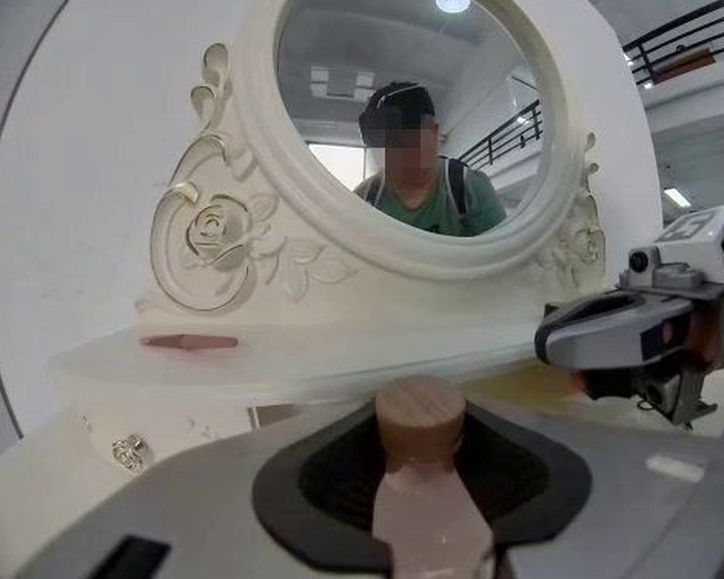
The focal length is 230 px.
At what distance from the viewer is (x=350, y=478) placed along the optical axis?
0.078 metres

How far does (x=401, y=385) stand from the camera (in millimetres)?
97

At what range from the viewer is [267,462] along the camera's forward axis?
0.059 metres

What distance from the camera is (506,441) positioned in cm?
6.0

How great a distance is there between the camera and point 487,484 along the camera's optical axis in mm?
67

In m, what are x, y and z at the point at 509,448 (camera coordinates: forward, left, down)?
(0.058, -0.046, 0.054)

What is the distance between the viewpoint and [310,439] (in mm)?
72

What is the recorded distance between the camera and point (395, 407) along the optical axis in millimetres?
87

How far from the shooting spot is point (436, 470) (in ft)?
0.290

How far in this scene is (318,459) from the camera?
2.58 inches

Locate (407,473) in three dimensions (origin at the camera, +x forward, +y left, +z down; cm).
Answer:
(9.2, -1.8, 8.8)
